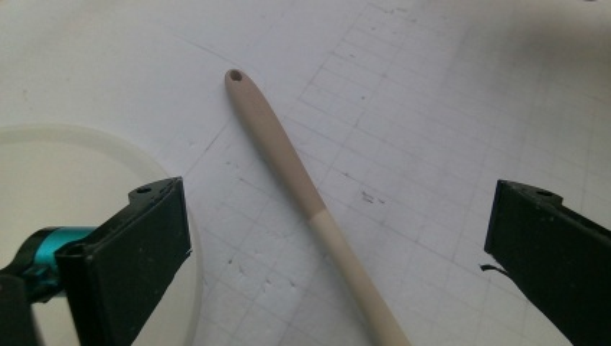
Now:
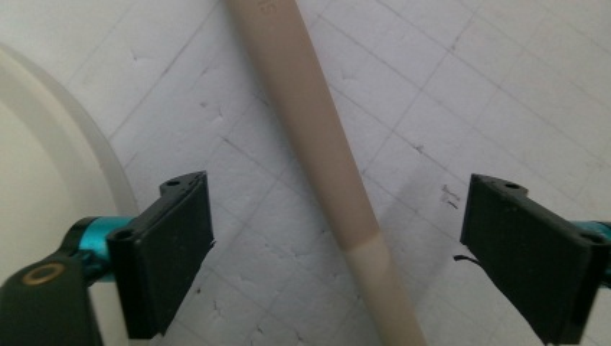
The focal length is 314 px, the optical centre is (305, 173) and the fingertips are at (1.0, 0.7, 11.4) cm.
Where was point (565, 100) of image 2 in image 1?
[419, 144]
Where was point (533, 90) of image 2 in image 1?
[402, 141]
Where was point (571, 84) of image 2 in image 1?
[421, 136]
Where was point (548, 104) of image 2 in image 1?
[411, 147]
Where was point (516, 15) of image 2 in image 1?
[386, 108]
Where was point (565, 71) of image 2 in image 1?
[416, 131]
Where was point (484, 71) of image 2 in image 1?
[374, 134]
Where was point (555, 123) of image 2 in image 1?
[417, 155]
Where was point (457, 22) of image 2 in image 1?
[356, 113]
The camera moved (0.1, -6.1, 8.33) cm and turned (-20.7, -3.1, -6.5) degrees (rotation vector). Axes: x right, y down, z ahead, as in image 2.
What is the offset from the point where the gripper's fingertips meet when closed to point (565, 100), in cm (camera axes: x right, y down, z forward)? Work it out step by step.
Match in image 1: (419, 144)
Lens distortion: small
With the camera's turn undone = (419, 144) rotated by (20.7, 3.1, 6.5) degrees = (461, 35)
Parallax in x = 461 - 565 = -104 px
Pixels from centre = 461 - 305 = 156 px
Depth = (focal length * move right - pixels from centre * move ahead) / parallax = (314 * 0.1 - 156 * 8.33) / (-104) = (31.4 - 1299.48) / (-104) = -1268.08 / (-104) = 12.2 cm
Right of the camera = (x - centre x) * depth / focal length = (565 - 305) * 12.2 / 314 = 10.1 cm
Down from the camera = (y - centre y) * depth / focal length = (100 - 173) * 12.2 / 314 = -2.8 cm
Offset = (right, down, depth) - fingertips = (10.1, -2.8, 12.2) - (1.0, 0.7, 11.4) = (9.1, -3.5, 0.8) cm
Would closing now pinch that exact spot? no
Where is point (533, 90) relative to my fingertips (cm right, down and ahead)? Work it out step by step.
Match in image 1: (402, 141)
Lens distortion: small
With the camera's turn undone = (402, 141) rotated by (20.7, 3.1, 6.5) degrees = (443, 29)
Parallax in x = 443 - 533 = -90 px
Pixels from centre = 443 - 305 = 138 px
Depth = (focal length * move right - pixels from centre * move ahead) / parallax = (314 * 0.1 - 138 * 8.33) / (-90) = (31.4 - 1149.54) / (-90) = -1118.14 / (-90) = 12.4 cm
Right of the camera = (x - centre x) * depth / focal length = (533 - 305) * 12.4 / 314 = 9.0 cm
Down from the camera = (y - centre y) * depth / focal length = (90 - 173) * 12.4 / 314 = -3.3 cm
Offset = (right, down, depth) - fingertips = (9.0, -3.3, 12.4) - (1.0, 0.7, 11.4) = (8.0, -4.0, 1.0) cm
Would closing now pinch that exact spot? no
